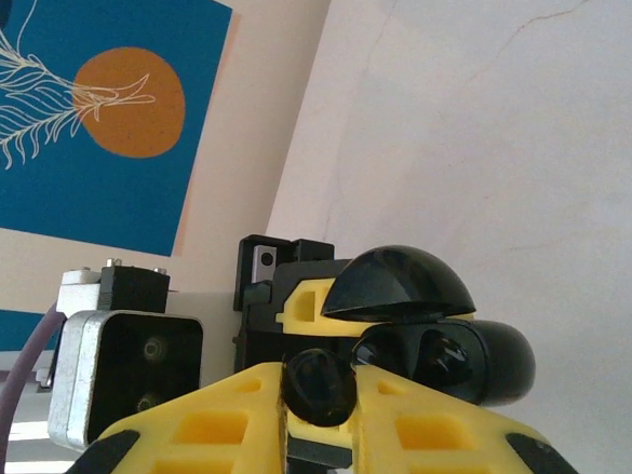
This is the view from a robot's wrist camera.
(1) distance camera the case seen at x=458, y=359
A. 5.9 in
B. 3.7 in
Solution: B
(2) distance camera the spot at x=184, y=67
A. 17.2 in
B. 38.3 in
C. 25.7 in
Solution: C
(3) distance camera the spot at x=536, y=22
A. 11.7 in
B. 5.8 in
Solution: A
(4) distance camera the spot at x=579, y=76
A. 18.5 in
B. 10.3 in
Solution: B
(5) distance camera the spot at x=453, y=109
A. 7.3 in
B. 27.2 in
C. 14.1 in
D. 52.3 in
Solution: C
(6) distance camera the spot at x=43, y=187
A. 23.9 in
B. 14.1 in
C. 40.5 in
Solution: A
